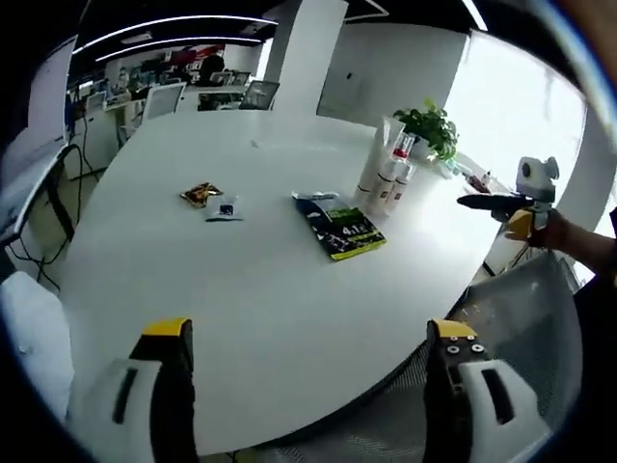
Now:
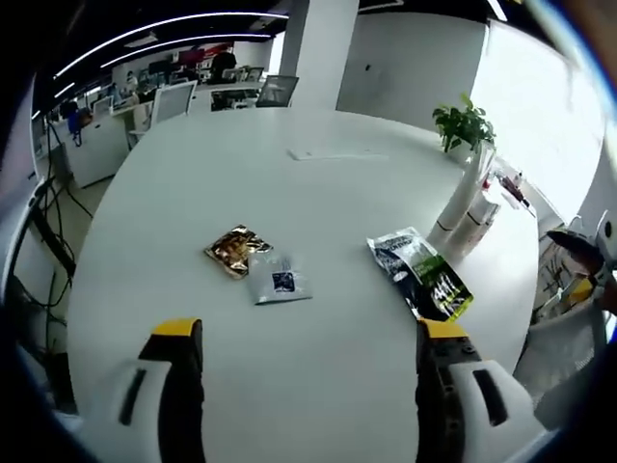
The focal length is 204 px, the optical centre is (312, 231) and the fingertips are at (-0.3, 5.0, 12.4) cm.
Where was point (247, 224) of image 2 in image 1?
[211, 182]
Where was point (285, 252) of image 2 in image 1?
[231, 195]
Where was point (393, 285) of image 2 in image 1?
[306, 220]
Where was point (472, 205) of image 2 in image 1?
[381, 166]
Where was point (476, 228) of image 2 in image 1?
[386, 184]
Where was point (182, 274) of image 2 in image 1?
[162, 206]
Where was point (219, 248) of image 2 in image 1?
[189, 193]
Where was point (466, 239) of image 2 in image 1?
[378, 195]
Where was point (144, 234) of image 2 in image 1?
[138, 187]
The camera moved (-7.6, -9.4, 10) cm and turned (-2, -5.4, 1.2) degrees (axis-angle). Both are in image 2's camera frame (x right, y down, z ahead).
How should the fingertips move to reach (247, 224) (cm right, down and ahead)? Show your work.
Same point in image 1: (211, 182)
Lens distortion: too large to triangulate
Depth by eye: about 26.2 cm
Right of the camera: about -8.6 cm
Down from the camera: about -0.9 cm
From the fingertips = (right, down, depth) - fingertips = (-8.6, -0.9, 26.2) - (-0.3, 5.0, 12.4) = (-8.3, -5.9, 13.8) cm
Between the fingers? no
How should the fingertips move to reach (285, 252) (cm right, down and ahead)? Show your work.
Same point in image 1: (231, 195)
Lens distortion: small
With the camera's turn undone = (231, 195) rotated by (2, 5.4, -1.2) degrees = (251, 190)
Shift in y = 190 - 252 = -62 px
Pixels from centre = 190 - 231 = -41 px
Depth = (focal length * move down - pixels from centre * move ahead) / shift = (204 * (-9.4) - (-41) * 10) / (-62) = (-1917.6 - (-410)) / (-62) = -1507.6 / (-62) = 24.3 cm
Right of the camera = (x - centre x) * depth / focal length = (285 - 312) * 24.3 / 204 = -3.2 cm
Down from the camera = (y - centre y) * depth / focal length = (252 - 231) * 24.3 / 204 = 2.5 cm
From the fingertips = (right, down, depth) - fingertips = (-3.2, 2.5, 24.3) - (-0.3, 5.0, 12.4) = (-2.9, -2.5, 11.9) cm
Between the fingers? no
